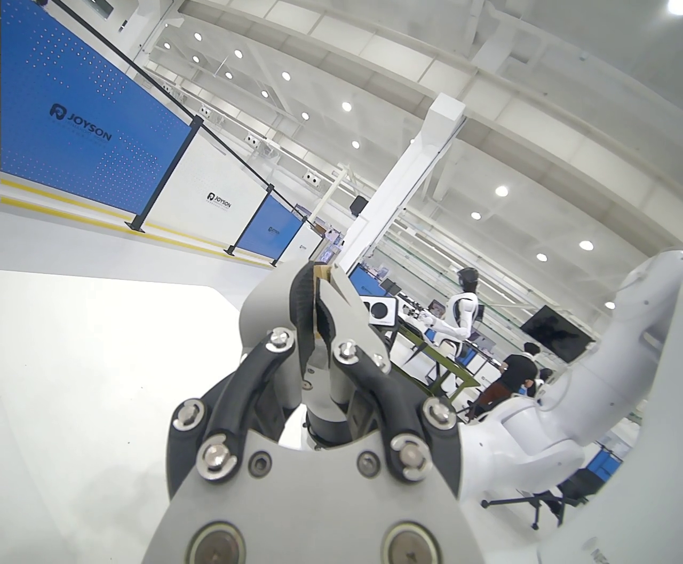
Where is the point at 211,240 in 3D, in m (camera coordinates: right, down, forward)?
(-1.508, -0.598, 3.418)

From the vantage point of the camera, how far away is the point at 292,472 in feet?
0.22

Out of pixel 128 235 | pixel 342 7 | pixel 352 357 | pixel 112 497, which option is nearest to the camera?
pixel 352 357

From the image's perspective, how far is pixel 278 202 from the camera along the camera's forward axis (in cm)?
422.5

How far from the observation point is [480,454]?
38.6 centimetres

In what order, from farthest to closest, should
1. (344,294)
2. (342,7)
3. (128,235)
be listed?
(342,7) > (128,235) > (344,294)

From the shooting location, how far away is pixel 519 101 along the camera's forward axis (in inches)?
172.84

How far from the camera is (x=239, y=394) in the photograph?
8.3 centimetres

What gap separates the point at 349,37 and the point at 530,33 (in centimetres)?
339.4

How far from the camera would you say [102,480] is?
227mm

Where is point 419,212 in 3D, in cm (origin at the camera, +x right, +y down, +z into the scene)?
(272.7, -204.8, 713.7)

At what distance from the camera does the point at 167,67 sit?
6719 mm

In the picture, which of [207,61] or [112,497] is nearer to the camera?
[112,497]

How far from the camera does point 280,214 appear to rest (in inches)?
176.11

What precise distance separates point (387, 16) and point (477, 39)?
185.1 centimetres

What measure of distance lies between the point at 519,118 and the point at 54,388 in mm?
6498

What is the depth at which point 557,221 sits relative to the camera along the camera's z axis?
17.608ft

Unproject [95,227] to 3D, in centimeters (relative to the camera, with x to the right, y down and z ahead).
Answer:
(-182.8, -46.0, 195.7)

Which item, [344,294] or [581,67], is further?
[581,67]

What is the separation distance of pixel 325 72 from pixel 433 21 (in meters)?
2.40

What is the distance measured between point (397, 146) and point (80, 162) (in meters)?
6.54

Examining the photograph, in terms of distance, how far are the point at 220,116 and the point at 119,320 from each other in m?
8.53

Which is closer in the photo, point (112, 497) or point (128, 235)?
point (112, 497)
